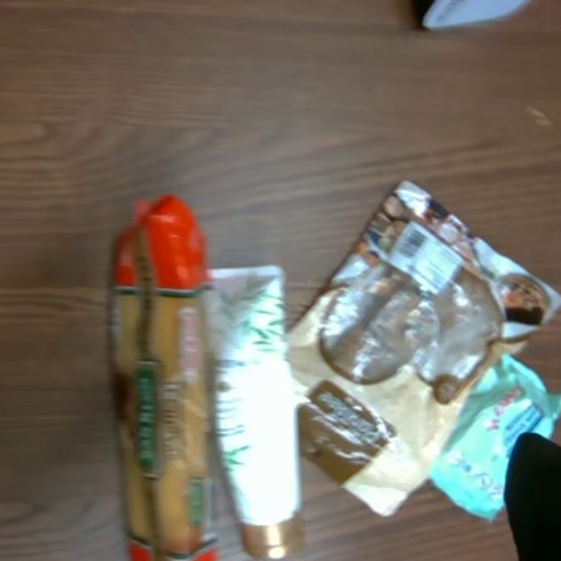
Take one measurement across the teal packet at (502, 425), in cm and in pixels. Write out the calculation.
True span ≈ 12.9 cm
Edge pixels: (452, 501), (537, 374)
Span in pixels = √((537 − 452)² + (501 − 374)²) = 153 px
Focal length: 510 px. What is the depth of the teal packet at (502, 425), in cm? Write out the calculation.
Depth = focal length × true span ÷ span in pixels = 510 × 12.9 ÷ 153 = 43.0 cm
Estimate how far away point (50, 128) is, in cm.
37.7
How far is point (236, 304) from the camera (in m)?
0.35
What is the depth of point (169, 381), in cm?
33.9
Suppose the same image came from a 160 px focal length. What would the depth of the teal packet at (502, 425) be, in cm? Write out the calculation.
Depth = focal length × true span ÷ span in pixels = 160 × 12.9 ÷ 153 = 13.5 cm
